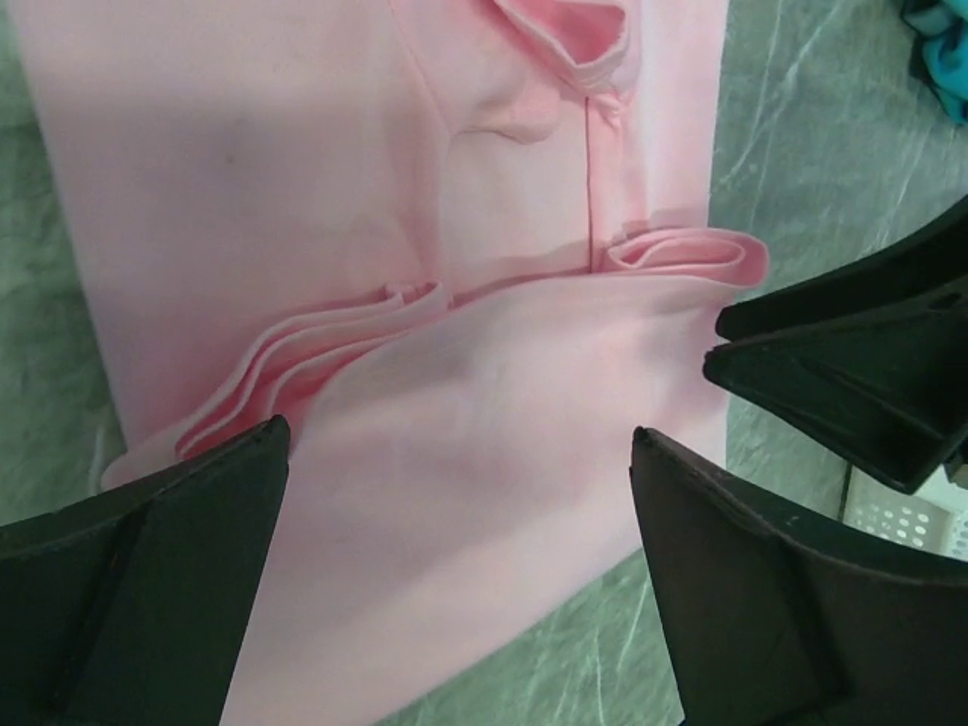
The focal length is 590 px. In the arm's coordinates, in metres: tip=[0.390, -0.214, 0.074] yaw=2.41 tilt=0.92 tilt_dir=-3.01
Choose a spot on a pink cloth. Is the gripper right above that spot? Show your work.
Pink cloth: pixel (371, 220)
Going straight down, the gripper lands at: (356, 391)
Gap right in the image ≈ 0.010 m
Gap up in the image ≈ 0.053 m
Image right, in the arm's axes = (cos(yaw), sin(yaw)) = (cos(2.41), sin(2.41)) = (-0.744, 0.668)
Image up, in the arm's axes = (-sin(yaw), cos(yaw)) = (-0.668, -0.744)
Move = gap right × image right + gap up × image up = 0.010 × (-0.744, 0.668) + 0.053 × (-0.668, -0.744) = (-0.043, -0.033) m
New position = tip + move = (0.390, -0.214) + (-0.043, -0.033) = (0.347, -0.247) m
Distance to move = √((-0.043)² + (-0.033)²) = 0.054 m
Lined up (within 0.02 m)? 0.054 ≥ 0.02, so no
